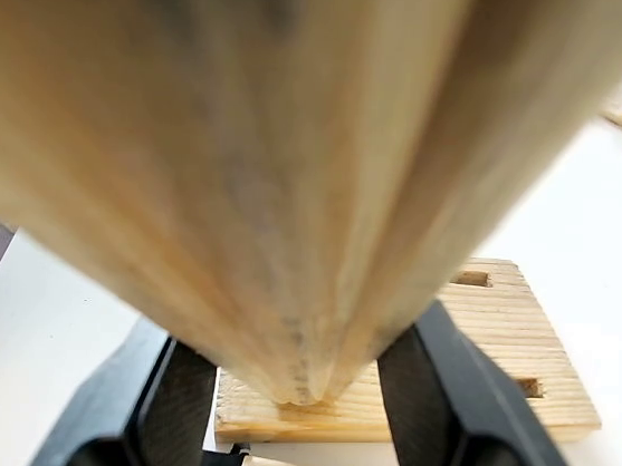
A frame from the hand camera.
Say which is more distant from the camera: point (402, 454) or point (312, 233). Answer: point (402, 454)
Camera-wise, point (192, 452) or point (158, 37), which is closer? Answer: point (158, 37)
Please tell me the depth of point (197, 277) as seen from the camera. Answer: approximately 53 mm
How far does point (128, 355) lie from the point of view of this shot? Answer: approximately 62 mm
